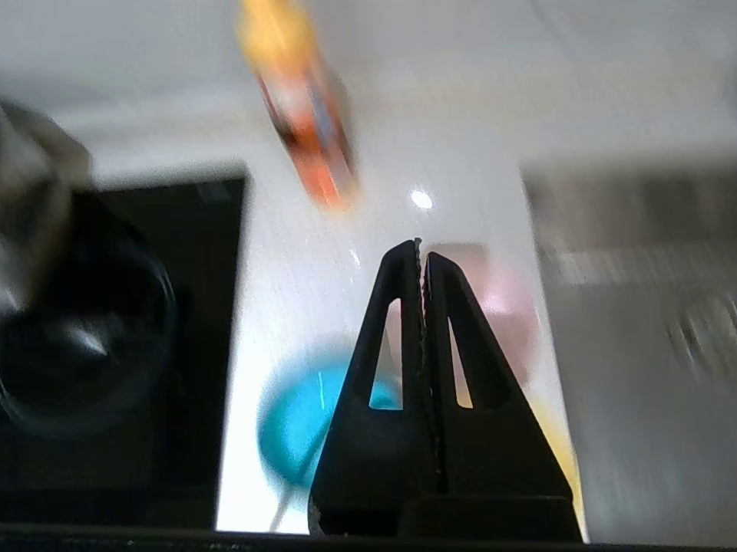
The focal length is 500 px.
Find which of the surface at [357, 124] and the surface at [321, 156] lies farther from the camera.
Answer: The surface at [357, 124]
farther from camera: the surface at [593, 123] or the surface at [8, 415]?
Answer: The surface at [593, 123]
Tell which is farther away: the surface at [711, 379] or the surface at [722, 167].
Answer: The surface at [722, 167]
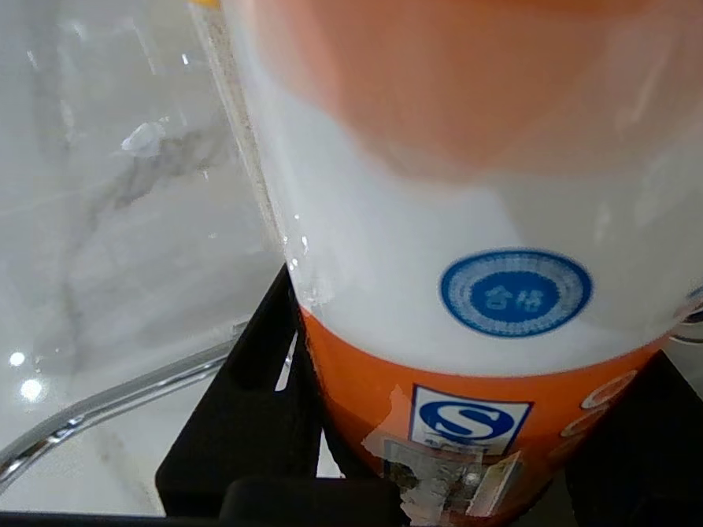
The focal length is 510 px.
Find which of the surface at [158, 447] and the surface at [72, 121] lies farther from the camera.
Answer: The surface at [158, 447]
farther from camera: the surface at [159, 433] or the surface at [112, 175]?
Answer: The surface at [159, 433]
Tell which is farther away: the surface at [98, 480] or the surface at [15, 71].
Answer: The surface at [98, 480]
